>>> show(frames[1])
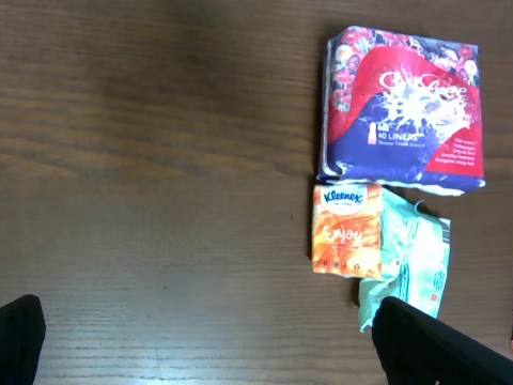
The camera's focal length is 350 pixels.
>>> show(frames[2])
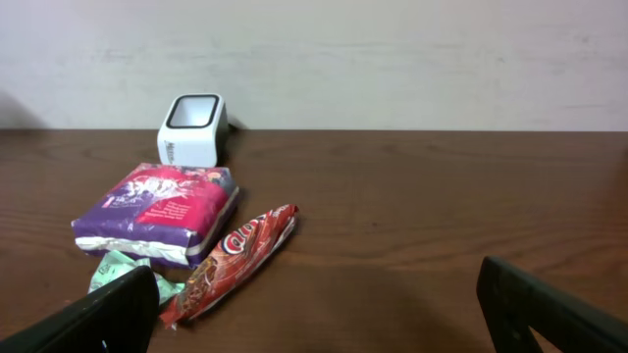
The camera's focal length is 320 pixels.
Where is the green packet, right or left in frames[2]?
left
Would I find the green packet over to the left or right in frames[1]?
right
